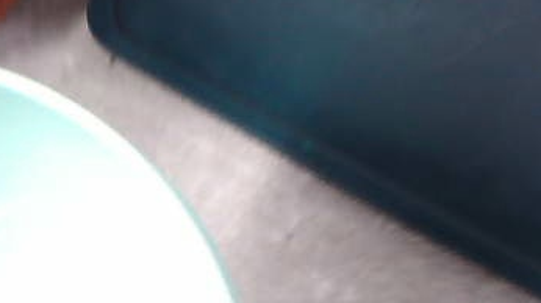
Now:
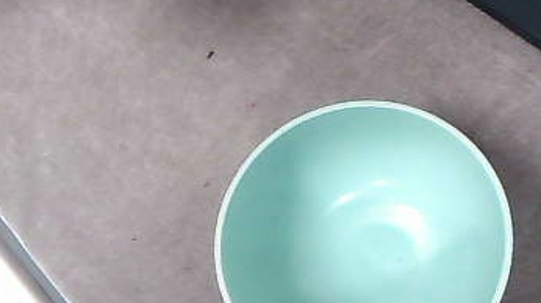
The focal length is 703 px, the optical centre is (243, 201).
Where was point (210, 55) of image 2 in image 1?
out of view
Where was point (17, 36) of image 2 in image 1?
out of view
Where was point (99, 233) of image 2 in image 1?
out of view
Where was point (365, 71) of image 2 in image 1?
hidden
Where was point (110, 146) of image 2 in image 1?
out of view
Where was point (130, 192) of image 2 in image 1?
out of view
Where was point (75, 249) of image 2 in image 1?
out of view
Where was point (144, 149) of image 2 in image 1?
out of view
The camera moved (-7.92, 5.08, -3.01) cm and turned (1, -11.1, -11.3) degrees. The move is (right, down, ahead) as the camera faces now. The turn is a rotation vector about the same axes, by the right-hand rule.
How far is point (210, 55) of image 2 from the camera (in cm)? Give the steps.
Match in image 1: out of view, so can't triangulate
Estimated depth: about 39.8 cm
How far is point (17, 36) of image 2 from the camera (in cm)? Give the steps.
Match in image 1: out of view, so can't triangulate
Estimated depth: about 44.9 cm
